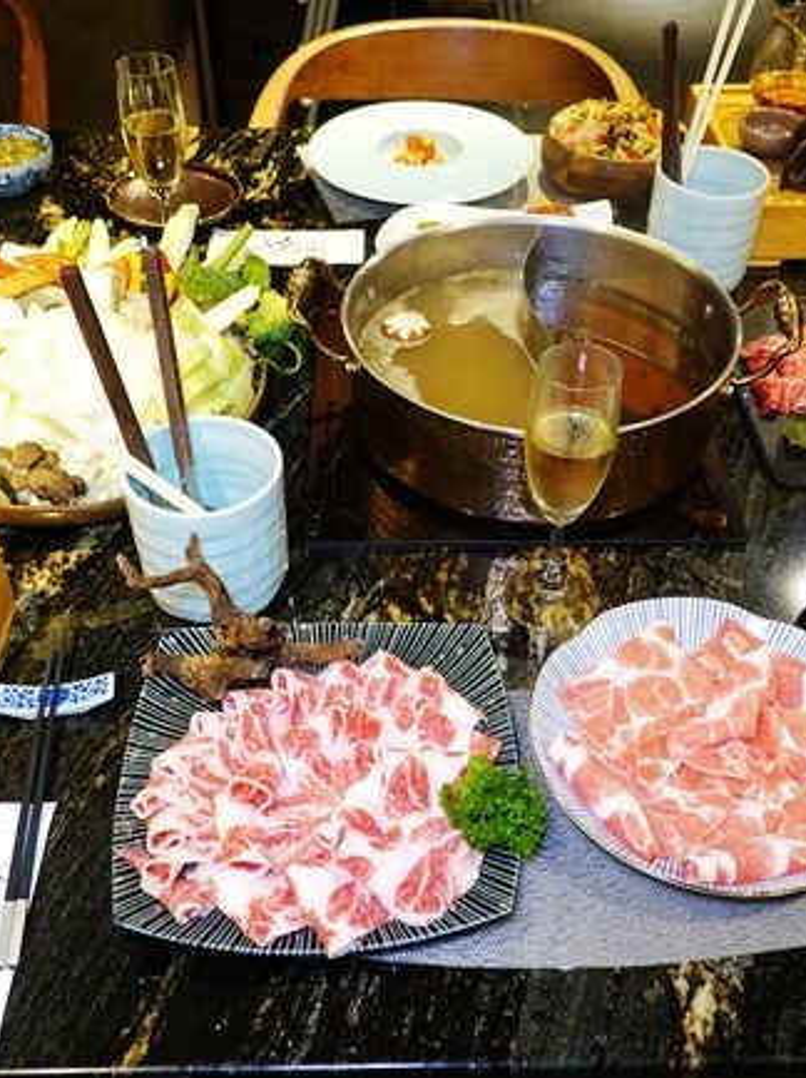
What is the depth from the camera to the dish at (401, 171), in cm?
122.3
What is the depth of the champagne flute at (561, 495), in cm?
67.7
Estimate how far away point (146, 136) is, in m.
1.054
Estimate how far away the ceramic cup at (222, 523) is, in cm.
73.3
